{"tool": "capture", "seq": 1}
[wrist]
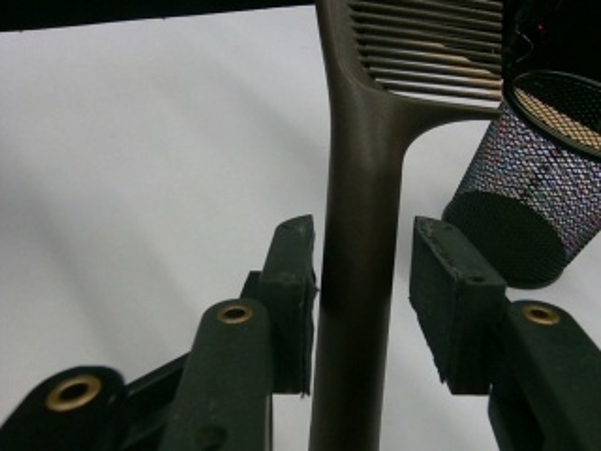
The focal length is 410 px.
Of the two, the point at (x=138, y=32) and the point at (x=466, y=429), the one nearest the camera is the point at (x=466, y=429).
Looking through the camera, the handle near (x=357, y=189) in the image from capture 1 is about 91 mm away.
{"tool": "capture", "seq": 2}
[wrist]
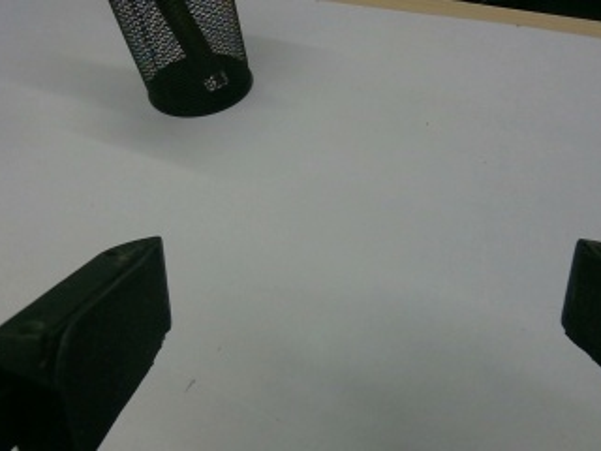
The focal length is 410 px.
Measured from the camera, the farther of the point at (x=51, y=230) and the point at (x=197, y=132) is the point at (x=197, y=132).
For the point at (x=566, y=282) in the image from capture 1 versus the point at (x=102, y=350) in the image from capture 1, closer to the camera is the point at (x=102, y=350) in the image from capture 1.
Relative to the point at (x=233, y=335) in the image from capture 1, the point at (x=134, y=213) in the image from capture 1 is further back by 177 mm.
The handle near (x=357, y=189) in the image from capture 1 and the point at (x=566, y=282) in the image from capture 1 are 221 mm apart.
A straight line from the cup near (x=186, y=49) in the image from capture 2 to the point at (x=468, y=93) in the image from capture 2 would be 203 mm long.
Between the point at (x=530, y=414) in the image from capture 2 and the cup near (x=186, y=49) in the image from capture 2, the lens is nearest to the point at (x=530, y=414) in the image from capture 2.
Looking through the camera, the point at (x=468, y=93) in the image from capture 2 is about 298 mm away.
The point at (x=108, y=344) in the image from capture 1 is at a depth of 187 mm.
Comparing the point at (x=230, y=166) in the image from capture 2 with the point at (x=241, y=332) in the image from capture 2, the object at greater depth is the point at (x=230, y=166) in the image from capture 2.
